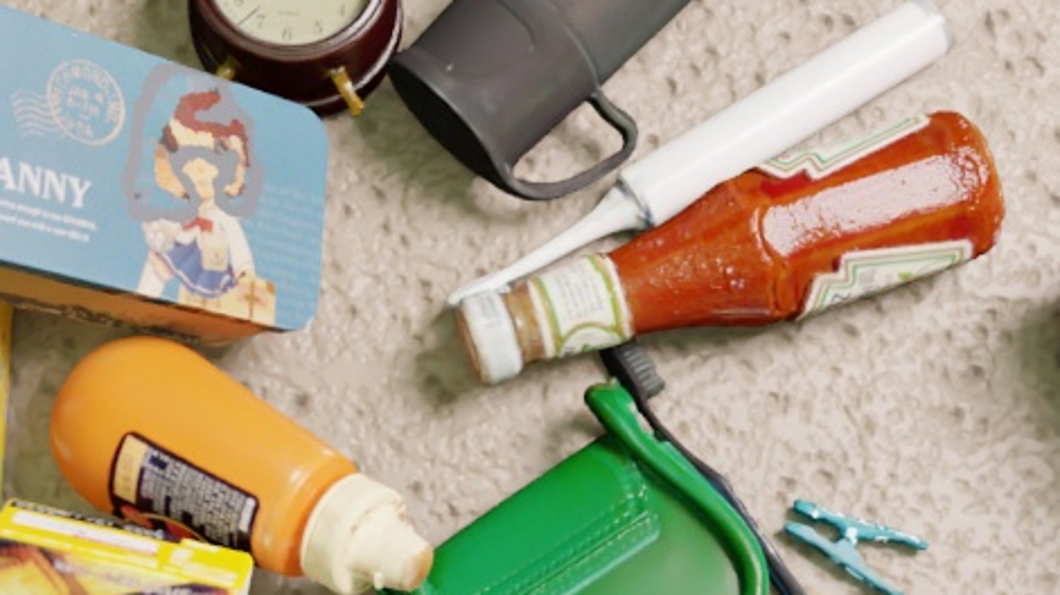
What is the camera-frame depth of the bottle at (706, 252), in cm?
77.1
